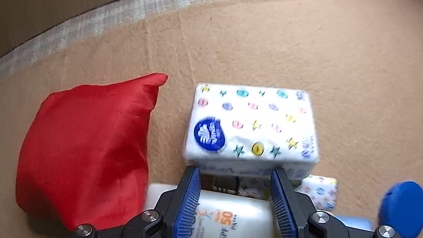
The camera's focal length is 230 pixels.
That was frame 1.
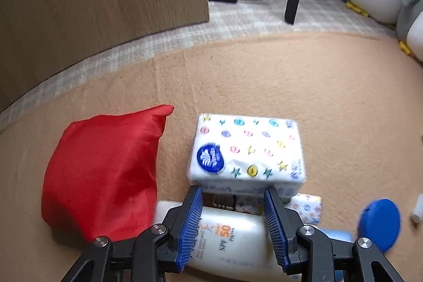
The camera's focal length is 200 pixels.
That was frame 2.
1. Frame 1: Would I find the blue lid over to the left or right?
Right.
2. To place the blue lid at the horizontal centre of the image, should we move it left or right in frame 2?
Left.
